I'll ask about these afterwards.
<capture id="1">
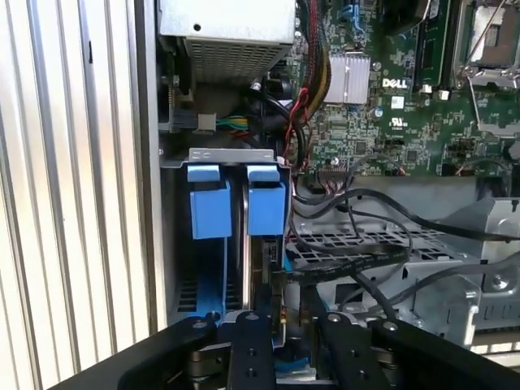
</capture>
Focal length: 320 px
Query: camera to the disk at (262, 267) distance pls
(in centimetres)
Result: 18.7
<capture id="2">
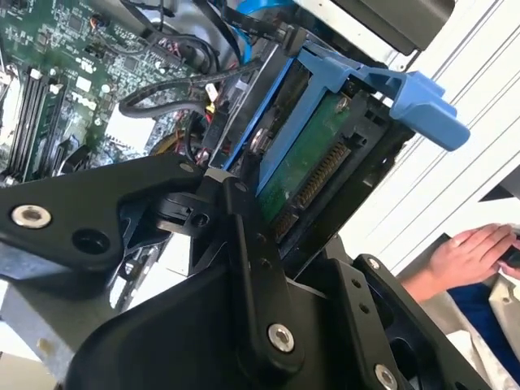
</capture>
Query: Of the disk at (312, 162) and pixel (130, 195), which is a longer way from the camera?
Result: disk at (312, 162)
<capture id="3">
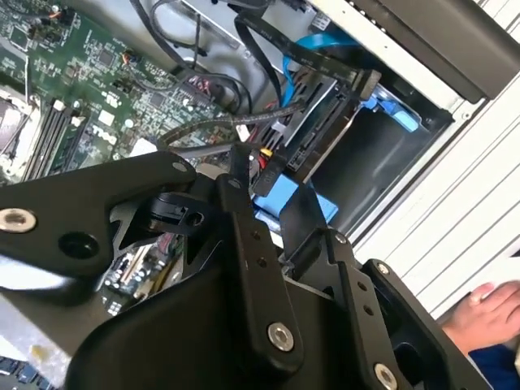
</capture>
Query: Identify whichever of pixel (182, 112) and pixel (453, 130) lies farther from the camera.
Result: pixel (182, 112)
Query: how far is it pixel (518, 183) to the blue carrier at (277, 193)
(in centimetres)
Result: 33.3
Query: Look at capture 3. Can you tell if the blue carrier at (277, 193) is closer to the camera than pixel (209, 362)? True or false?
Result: False
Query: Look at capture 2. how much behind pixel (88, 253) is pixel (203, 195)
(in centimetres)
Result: 4.1
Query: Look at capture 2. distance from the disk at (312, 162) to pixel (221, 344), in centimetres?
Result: 6.6
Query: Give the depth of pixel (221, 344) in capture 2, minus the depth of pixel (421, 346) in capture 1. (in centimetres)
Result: -2.0
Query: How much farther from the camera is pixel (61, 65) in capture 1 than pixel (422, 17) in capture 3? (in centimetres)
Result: 12.8
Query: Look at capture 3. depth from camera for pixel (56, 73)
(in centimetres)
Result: 31.2
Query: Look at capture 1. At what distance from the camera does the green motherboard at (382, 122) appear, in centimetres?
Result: 32.0
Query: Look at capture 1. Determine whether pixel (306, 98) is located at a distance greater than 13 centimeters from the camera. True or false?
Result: True
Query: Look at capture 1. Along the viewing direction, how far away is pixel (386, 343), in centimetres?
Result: 9.4
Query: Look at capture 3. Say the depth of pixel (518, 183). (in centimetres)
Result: 37.0
